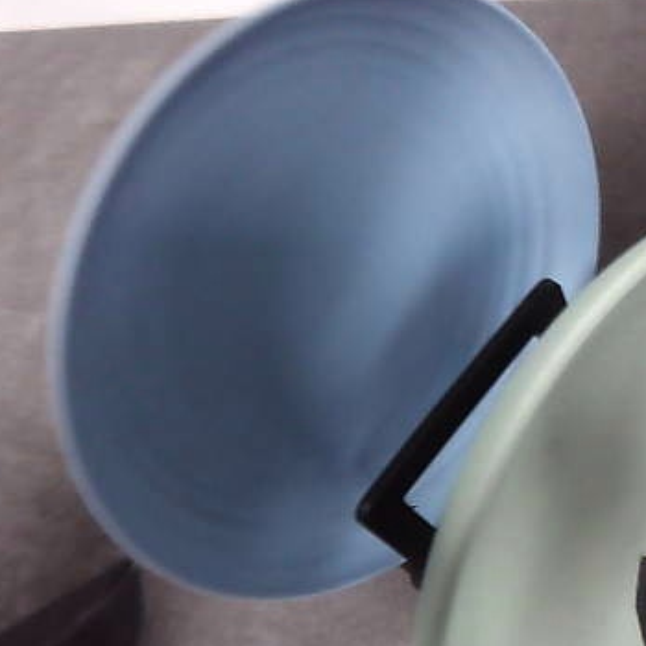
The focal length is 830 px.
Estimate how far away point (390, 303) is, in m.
0.30
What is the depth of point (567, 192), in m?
0.30
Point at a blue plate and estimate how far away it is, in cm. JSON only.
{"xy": [340, 191], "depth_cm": 26.7}
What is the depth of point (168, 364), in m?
0.25
